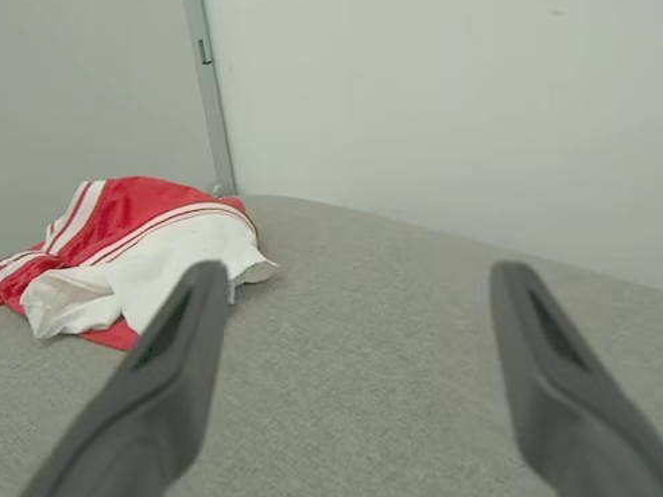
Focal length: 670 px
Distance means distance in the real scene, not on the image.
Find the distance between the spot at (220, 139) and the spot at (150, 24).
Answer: About 20 cm
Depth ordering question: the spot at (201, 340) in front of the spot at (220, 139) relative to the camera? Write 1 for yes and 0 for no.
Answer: 1
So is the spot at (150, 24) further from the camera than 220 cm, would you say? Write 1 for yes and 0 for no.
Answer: 0
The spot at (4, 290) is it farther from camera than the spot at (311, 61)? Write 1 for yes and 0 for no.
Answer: 0
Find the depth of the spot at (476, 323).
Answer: About 40 cm
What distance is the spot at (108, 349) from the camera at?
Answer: About 41 cm
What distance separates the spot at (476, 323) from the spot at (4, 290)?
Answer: About 34 cm
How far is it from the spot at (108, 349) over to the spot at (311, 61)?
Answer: About 53 cm
